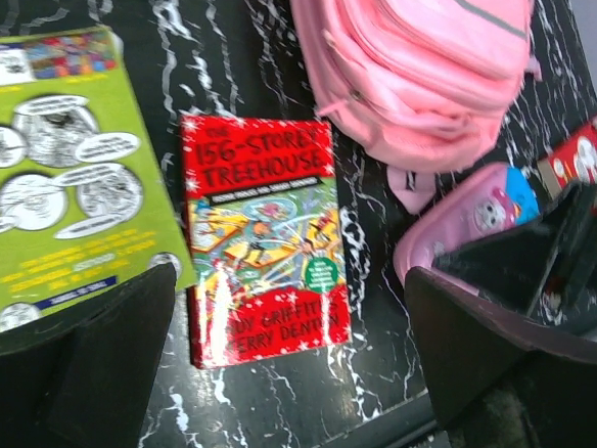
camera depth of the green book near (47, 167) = 0.258 m.
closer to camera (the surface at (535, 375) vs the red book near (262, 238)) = The surface at (535, 375).
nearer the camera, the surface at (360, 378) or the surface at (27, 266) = The surface at (27, 266).
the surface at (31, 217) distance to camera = 0.250 m.
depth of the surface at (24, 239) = 0.247 m.
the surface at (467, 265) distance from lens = 0.316 m.
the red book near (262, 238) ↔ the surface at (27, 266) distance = 0.164 m.
